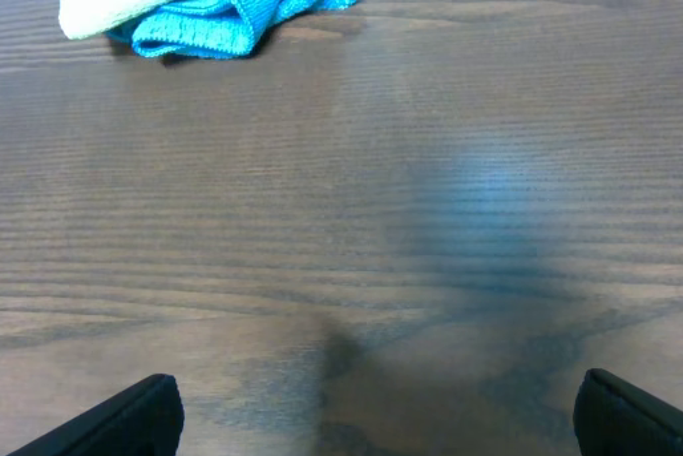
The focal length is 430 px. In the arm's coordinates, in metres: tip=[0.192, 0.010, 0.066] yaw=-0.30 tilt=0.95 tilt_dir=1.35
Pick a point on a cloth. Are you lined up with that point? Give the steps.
Cloth: pixel (209, 28)
Spot straight below the gripper: (388, 426)
Error right in the image ≈ -0.103 m
Error up in the image ≈ 0.215 m
Image right, in the arm's axes = (cos(yaw), sin(yaw)) = (cos(-0.30), sin(-0.30)) = (0.955, -0.296)
Image up, in the arm's axes = (-sin(yaw), cos(yaw)) = (0.296, 0.955)
Move = error right × image right + error up × image up = -0.103 × (0.955, -0.296) + 0.215 × (0.296, 0.955) = (-0.035, 0.236) m
Target = tip + move = (0.192, 0.010) + (-0.035, 0.236) = (0.157, 0.246) m
Distance to move = √((-0.035)² + 0.236²) = 0.239 m
Lined up (within 0.02 m)? 0.239 ≥ 0.02, so no
